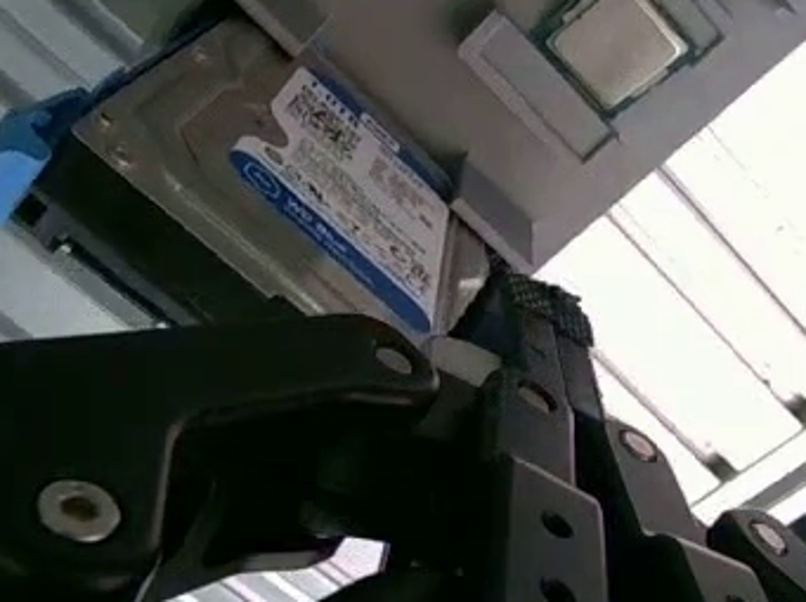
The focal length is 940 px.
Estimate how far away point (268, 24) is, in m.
0.255
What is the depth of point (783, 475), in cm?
38.0
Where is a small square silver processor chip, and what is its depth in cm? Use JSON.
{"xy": [618, 43], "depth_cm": 27.9}
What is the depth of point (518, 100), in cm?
28.9
